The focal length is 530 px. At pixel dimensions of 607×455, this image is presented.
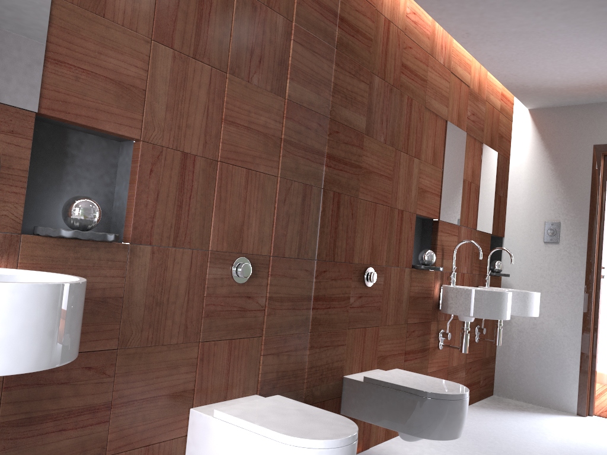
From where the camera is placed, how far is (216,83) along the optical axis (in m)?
1.84

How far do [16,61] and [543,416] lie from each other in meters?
1.84

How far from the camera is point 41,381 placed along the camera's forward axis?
140 centimetres

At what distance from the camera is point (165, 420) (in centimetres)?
172

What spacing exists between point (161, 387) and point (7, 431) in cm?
47

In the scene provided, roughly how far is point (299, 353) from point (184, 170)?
3.12 ft

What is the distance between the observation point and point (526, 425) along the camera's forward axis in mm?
1710

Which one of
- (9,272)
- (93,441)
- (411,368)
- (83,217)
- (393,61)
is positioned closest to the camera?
(9,272)

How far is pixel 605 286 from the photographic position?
63.4 inches

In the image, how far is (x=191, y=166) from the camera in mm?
1768

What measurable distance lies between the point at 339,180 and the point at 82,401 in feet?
4.30

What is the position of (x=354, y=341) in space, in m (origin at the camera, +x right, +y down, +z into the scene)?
(0.21, 0.47, 2.15)

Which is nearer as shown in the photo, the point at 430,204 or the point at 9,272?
the point at 9,272

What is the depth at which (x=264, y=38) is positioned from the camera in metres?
2.01

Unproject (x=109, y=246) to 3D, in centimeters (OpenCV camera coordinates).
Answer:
(-57, 5, 154)

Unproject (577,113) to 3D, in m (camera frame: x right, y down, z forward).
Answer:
(0.89, -0.37, 1.71)

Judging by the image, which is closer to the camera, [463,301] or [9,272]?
[9,272]

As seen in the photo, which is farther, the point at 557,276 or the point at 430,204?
the point at 430,204

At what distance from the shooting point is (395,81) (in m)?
2.15

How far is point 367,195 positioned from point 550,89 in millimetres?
772

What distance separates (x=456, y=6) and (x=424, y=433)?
1.61 meters

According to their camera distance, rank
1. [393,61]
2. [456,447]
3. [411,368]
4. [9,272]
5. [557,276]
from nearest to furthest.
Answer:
[9,272] → [557,276] → [456,447] → [411,368] → [393,61]

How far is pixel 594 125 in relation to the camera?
1.67m
